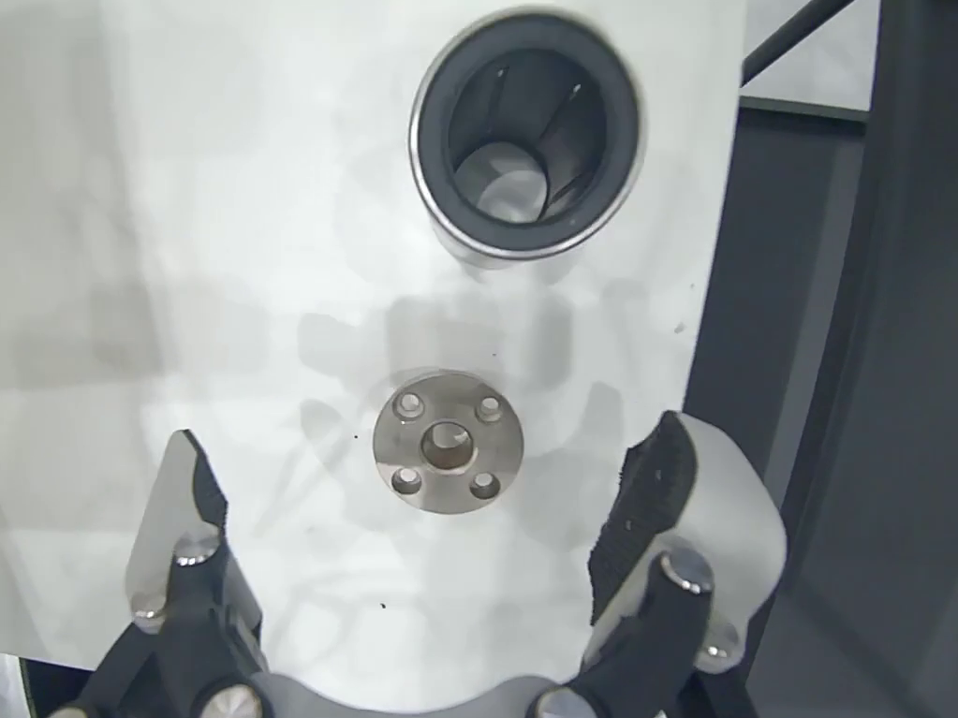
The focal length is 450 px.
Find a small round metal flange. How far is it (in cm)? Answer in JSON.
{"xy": [450, 453], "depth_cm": 18.1}
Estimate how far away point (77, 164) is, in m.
0.174
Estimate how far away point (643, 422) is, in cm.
17.8
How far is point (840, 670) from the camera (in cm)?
41.5
